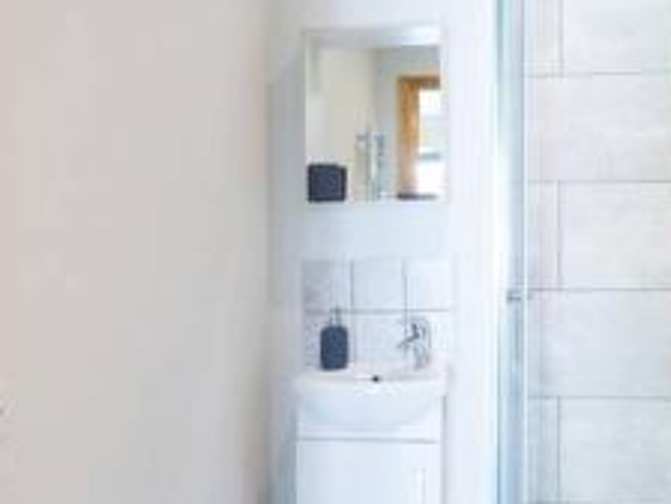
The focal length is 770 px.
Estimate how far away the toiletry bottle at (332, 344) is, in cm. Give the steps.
Edge pixels: (334, 308), (334, 371)
Physical span ≈ 19.8 cm
Apparent span = 371 − 308 = 63 px
Depth = focal length × physical span / apparent span = 770 × 19.8 / 63 = 242.0 cm
